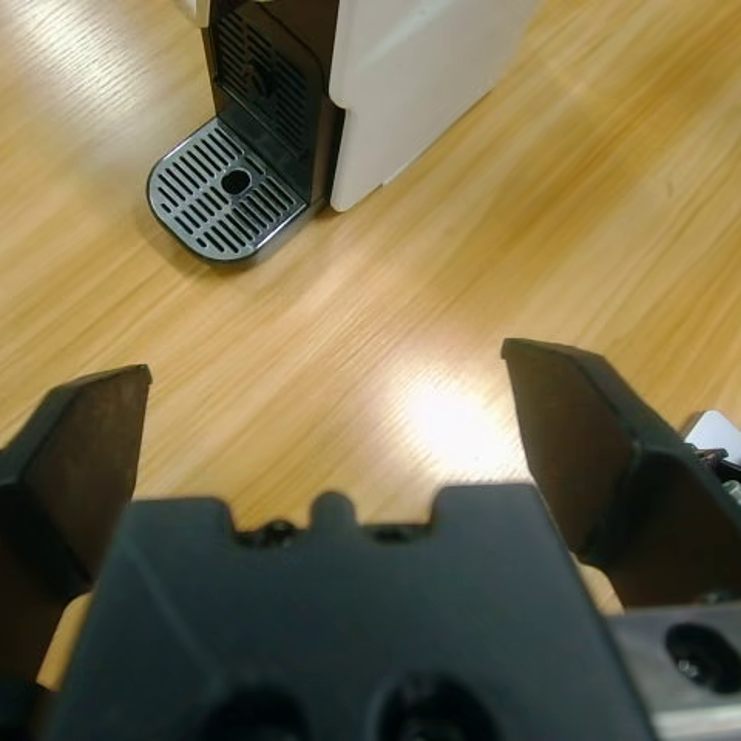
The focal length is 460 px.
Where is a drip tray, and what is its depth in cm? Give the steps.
Pixel: (218, 196)
Edges: (173, 151), (266, 244)
Apparent size = √((266 − 173)² + (244 − 151)²) = 132 px
True size ≈ 8.4 cm
Distance from the camera = focal length × true size ÷ apparent size = 460 × 8.4 ÷ 132 = 29.3 cm
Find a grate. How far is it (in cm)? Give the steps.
Pixel: (258, 76)
Edges: (216, 36), (313, 124)
Apparent size = √((313 − 216)² + (124 − 36)²) = 131 px
True size ≈ 7.0 cm
Distance from the camera = focal length × true size ÷ apparent size = 460 × 7.0 ÷ 131 = 24.6 cm
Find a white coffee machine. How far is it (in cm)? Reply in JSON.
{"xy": [334, 91], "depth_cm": 20.4}
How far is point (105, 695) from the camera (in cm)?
4.2
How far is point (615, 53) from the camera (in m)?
0.372
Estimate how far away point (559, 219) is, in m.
0.337
